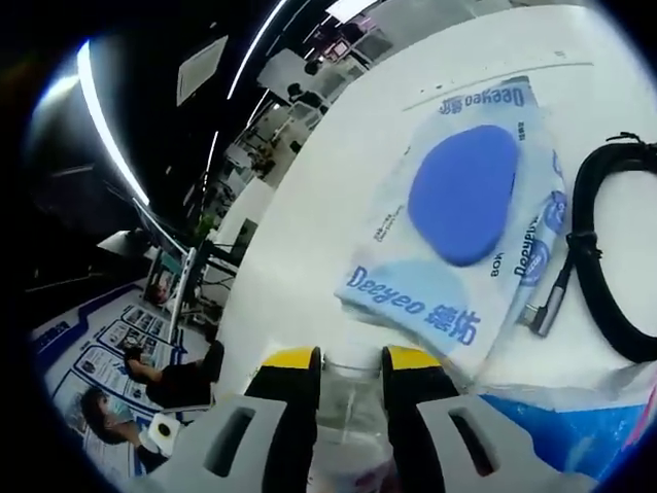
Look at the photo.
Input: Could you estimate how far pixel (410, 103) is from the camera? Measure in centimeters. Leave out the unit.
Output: 32.6
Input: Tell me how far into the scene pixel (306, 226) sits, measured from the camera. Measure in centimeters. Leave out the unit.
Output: 40.9
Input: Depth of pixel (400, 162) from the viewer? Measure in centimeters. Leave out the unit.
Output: 24.4
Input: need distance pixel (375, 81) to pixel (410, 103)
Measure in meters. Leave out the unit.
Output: 0.370
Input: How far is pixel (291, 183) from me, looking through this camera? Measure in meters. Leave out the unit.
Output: 0.641
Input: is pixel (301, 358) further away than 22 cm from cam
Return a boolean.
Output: False
